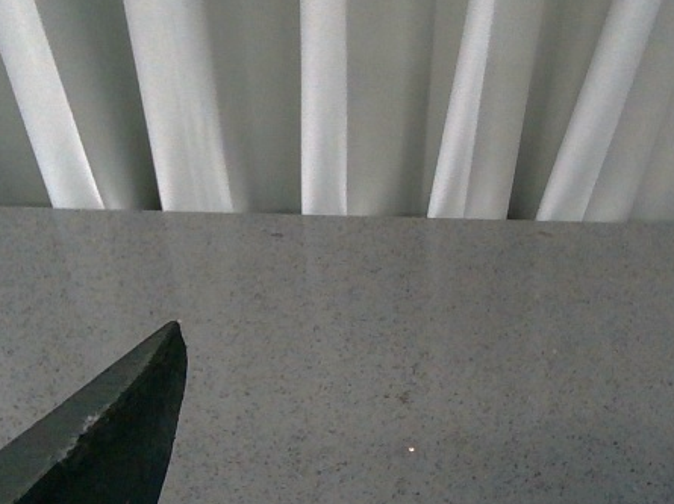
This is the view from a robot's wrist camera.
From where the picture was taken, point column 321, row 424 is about 435 mm away.
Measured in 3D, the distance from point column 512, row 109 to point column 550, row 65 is 56 mm.
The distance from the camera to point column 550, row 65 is 562 mm.
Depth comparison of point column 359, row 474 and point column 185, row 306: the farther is point column 185, row 306.
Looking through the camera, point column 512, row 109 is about 567 mm away.
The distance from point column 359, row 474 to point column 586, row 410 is 174 mm.
